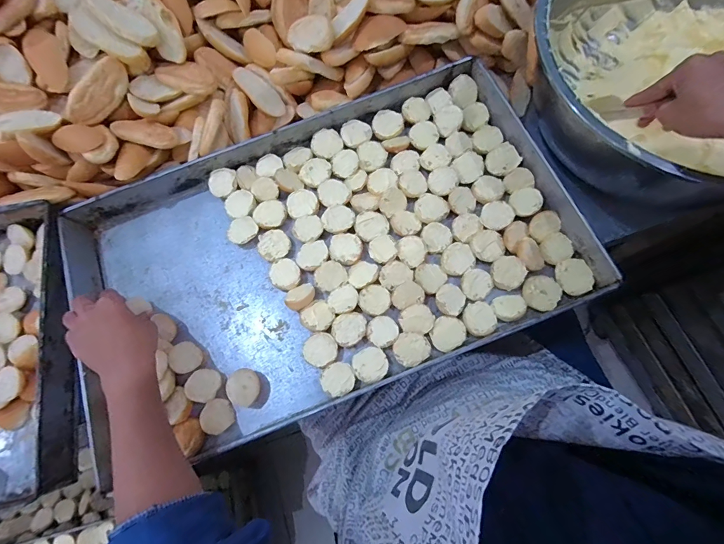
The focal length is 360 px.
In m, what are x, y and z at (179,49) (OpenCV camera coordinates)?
(-0.241, -0.294, 0.480)

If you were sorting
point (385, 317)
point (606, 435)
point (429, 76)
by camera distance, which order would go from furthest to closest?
1. point (429, 76)
2. point (385, 317)
3. point (606, 435)

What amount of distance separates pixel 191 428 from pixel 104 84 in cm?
43.9

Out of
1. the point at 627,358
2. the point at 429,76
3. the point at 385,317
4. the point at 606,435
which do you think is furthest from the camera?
the point at 627,358

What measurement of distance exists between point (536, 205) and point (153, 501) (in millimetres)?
514

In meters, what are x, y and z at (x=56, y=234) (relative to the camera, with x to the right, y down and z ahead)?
(-0.395, -0.049, 0.470)

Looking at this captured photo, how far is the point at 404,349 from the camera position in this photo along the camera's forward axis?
43.4 cm

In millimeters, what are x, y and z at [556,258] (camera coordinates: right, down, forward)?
(243, -16, 456)

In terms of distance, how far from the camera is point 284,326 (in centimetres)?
47.5

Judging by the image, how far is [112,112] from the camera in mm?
477

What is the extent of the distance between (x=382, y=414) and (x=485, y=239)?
26.7cm

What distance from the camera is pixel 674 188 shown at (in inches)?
16.26

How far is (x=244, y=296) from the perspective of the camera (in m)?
0.490

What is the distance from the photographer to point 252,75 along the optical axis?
0.513m

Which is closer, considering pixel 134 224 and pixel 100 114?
pixel 100 114

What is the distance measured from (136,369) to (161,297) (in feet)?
0.496

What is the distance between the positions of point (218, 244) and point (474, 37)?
0.457 meters

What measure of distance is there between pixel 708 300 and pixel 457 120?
514 millimetres

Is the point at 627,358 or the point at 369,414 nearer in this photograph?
the point at 369,414

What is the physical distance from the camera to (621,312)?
0.869 meters

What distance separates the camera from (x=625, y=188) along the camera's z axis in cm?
45.3

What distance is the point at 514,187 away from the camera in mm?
489

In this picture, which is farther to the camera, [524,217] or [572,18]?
[572,18]
